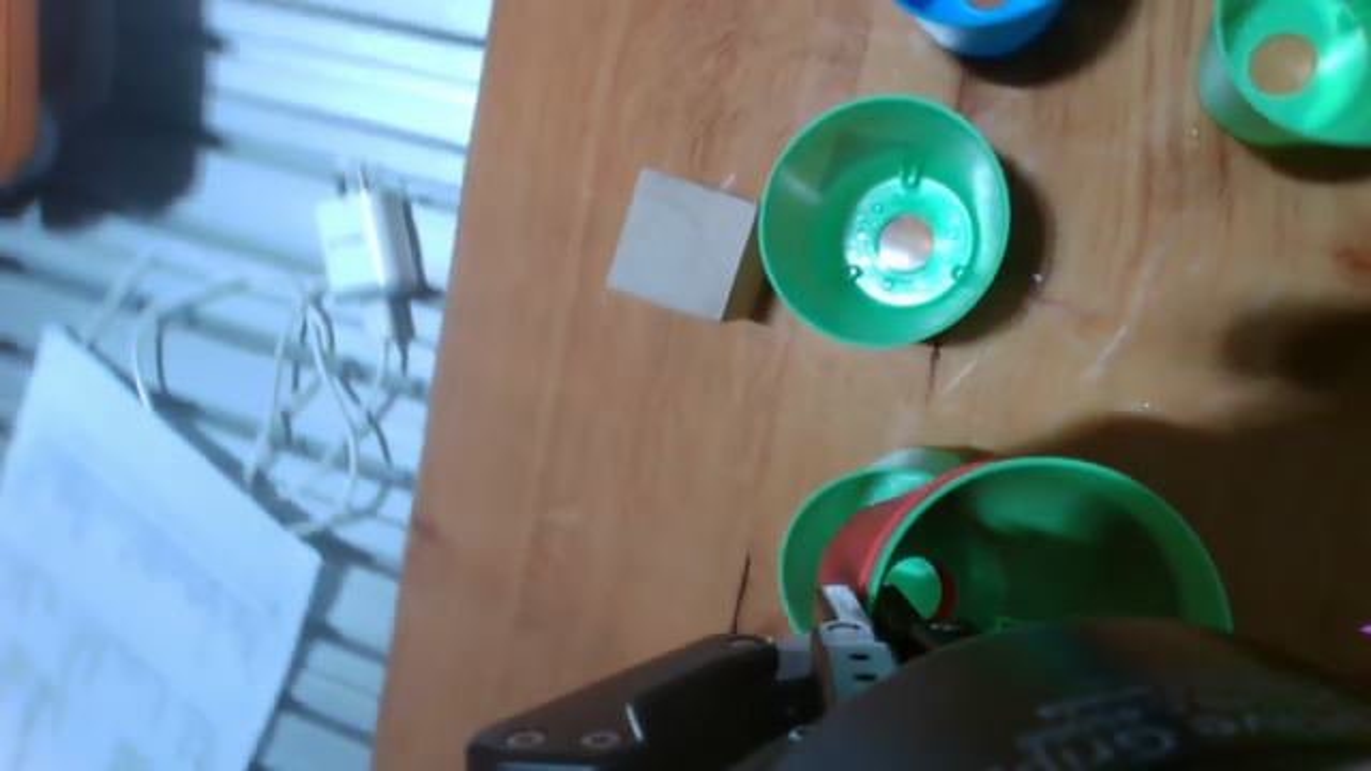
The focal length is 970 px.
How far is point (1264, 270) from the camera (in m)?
0.35
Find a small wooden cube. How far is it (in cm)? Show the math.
Pixel: (682, 258)
Edges: (624, 226), (748, 268)
Size in the image = √((748 - 624)² + (268 - 226)²) = 131 px
Physical size ≈ 5.0 cm
Distance from the camera = focal length · physical size / size in the image = 970 · 5.0 / 131 = 37.0 cm
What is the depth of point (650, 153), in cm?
41.5
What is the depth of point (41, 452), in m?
0.54
